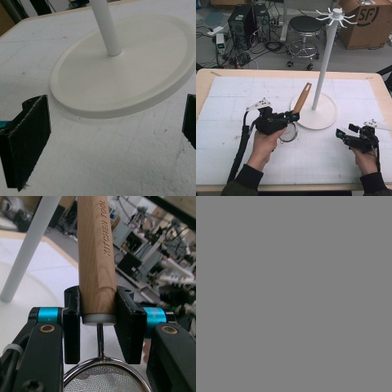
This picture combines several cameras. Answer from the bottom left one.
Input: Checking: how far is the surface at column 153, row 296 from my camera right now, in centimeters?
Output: Somewhere near 323.4 cm.
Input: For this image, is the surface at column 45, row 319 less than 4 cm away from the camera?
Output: nope
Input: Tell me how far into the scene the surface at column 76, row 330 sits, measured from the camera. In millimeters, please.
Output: I'd estimate 74 mm.
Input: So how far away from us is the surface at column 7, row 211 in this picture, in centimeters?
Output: Maybe 207.1 cm.
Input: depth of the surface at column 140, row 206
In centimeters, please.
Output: Its depth is about 468.2 cm.
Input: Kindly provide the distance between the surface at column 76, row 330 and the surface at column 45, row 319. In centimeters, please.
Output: ~1.5 cm
